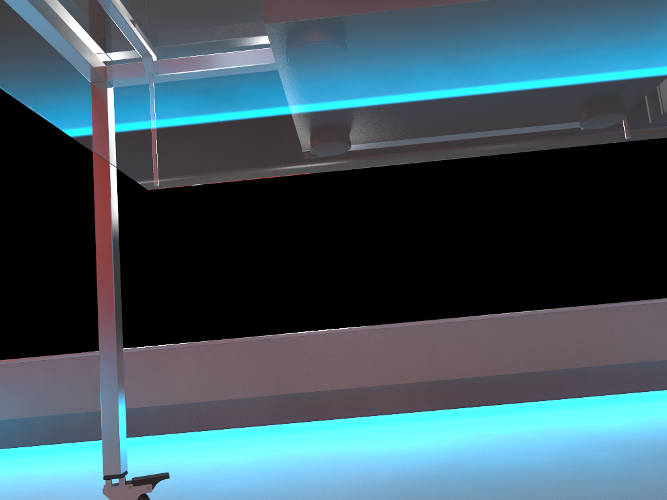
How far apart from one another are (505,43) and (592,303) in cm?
199

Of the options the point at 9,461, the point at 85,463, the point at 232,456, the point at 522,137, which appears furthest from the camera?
the point at 9,461

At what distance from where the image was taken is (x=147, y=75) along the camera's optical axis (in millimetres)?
506

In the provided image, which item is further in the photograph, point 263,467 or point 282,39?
point 263,467

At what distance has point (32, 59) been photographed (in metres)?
0.46

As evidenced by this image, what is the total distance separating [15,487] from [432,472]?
809mm

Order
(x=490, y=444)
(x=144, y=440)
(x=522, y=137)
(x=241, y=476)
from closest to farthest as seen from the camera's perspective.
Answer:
(x=522, y=137) → (x=241, y=476) → (x=490, y=444) → (x=144, y=440)

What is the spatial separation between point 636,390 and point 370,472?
40.4 inches

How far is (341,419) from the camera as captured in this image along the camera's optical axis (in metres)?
1.64

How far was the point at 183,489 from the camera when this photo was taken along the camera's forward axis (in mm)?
987

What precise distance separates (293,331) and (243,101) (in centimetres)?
178

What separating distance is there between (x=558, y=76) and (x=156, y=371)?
125 cm

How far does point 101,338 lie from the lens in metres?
0.82

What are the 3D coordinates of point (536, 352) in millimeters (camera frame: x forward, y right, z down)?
(1468, 516, 261)

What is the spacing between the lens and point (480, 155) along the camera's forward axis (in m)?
0.84

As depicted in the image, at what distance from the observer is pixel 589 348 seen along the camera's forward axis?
57.7 inches

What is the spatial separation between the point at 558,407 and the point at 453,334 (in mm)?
333

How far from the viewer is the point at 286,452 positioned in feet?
4.05

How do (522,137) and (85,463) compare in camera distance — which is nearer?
(522,137)

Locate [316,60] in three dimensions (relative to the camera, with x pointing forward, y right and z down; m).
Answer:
(0.51, -0.01, -0.17)

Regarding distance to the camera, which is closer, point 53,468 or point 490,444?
point 490,444

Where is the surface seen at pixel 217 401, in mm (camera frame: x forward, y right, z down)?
(1682, -337, 441)

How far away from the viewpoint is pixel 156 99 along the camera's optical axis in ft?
1.83
